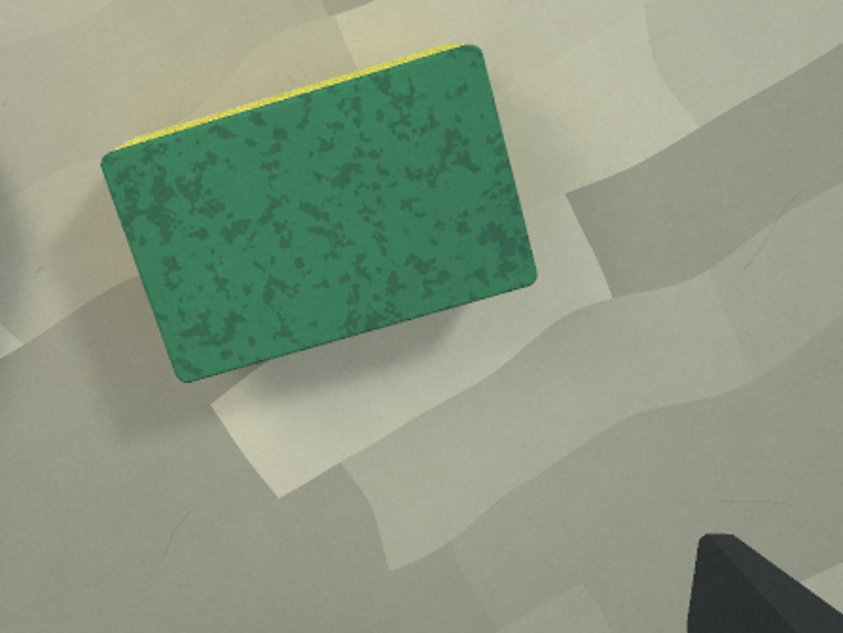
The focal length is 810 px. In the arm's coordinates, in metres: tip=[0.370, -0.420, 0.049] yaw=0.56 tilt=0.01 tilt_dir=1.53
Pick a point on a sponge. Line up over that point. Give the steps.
Sponge: pixel (322, 211)
Where the gripper would land: (305, 273)
Offset right in the picture ≈ 0.004 m
Offset up in the picture ≈ 0.015 m
Picture right, in the arm's axes = (cos(yaw), sin(yaw)) = (cos(0.56), sin(0.56)) = (0.847, 0.531)
Picture up, in the arm's axes = (-sin(yaw), cos(yaw)) = (-0.531, 0.847)
Move = offset right × picture right + offset up × picture up = 0.004 × (0.847, 0.531) + 0.015 × (-0.531, 0.847) = (-0.005, 0.015) m
Target = tip + move = (0.370, -0.420) + (-0.005, 0.015) = (0.365, -0.405) m
Length of the move = √((-0.005)² + 0.015²) = 0.016 m
Lined up to begin with (within 0.02 m)? 0.016 < 0.02, so yes
